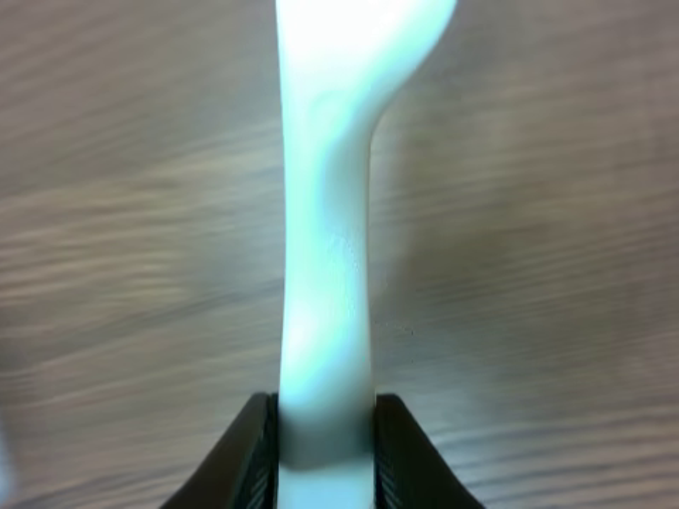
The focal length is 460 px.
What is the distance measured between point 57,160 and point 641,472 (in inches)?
12.92

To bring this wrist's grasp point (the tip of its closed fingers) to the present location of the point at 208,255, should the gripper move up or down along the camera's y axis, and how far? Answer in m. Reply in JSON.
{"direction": "up", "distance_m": 0.034}

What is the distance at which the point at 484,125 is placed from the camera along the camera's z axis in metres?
0.20

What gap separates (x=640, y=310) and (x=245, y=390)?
0.19 meters

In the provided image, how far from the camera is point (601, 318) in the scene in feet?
0.70

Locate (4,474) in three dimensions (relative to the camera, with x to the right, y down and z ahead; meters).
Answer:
(-0.200, 0.131, 0.264)

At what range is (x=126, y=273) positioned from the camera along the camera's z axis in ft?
0.78

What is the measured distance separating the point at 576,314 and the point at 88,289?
0.24m

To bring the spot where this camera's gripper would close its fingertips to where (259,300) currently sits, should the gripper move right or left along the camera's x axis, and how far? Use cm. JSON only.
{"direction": "left", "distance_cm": 3.6}

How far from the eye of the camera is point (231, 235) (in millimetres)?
226

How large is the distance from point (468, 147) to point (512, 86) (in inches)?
1.22

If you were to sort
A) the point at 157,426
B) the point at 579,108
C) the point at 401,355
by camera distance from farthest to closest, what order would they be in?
the point at 157,426, the point at 401,355, the point at 579,108

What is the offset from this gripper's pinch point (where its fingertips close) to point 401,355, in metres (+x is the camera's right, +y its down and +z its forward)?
(0.034, 0.015, 0.132)

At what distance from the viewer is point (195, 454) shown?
25.0cm

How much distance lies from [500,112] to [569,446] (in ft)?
0.53

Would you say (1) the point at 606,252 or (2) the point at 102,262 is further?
(2) the point at 102,262

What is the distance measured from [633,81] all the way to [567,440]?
16.6 centimetres

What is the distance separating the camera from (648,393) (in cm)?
21.7

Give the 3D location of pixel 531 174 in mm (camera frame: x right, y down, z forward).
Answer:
(85, -35, 206)

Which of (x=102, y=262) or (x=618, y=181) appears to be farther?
(x=102, y=262)

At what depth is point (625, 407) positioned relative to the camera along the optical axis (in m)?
0.22

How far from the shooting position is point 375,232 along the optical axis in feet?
0.72

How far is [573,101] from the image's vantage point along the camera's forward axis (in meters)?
0.20

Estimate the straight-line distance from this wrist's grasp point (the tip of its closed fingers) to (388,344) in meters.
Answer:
0.14

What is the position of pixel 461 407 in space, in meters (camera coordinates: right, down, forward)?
(0.060, 0.076, 0.228)

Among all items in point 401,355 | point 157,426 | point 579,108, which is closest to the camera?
point 579,108
